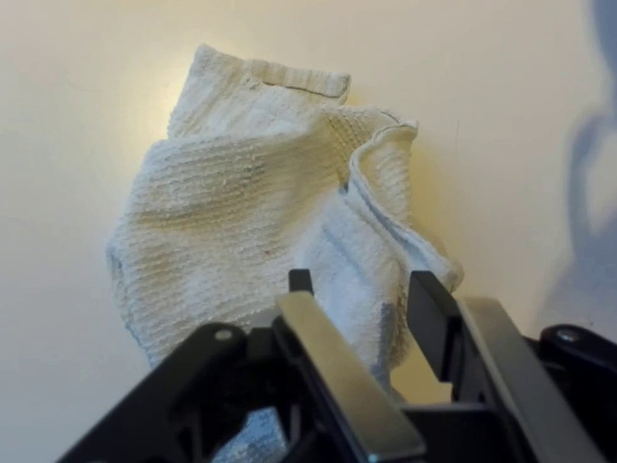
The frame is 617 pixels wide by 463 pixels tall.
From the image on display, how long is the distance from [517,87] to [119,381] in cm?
30.6

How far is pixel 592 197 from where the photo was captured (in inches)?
12.74

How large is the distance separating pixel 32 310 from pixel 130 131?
0.372 ft

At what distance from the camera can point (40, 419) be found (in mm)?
248

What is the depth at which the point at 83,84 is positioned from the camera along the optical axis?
0.26m

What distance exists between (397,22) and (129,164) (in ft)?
0.62

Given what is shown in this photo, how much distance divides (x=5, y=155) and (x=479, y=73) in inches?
11.43

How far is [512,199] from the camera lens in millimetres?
313

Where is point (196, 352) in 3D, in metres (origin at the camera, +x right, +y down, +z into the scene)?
(-0.024, 0.026, 0.100)

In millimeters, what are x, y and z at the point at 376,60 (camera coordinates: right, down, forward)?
(42, -107, 300)

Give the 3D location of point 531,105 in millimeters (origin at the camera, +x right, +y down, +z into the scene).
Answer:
(145, -82, 319)

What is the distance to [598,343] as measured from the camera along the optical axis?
10.6cm

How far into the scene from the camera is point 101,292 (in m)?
0.26

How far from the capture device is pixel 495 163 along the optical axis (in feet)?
1.02

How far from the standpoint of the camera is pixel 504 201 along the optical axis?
0.31 metres

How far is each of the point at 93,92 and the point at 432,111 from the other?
0.675 feet

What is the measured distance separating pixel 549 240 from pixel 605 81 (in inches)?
4.54

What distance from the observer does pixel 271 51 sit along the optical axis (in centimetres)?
28.5
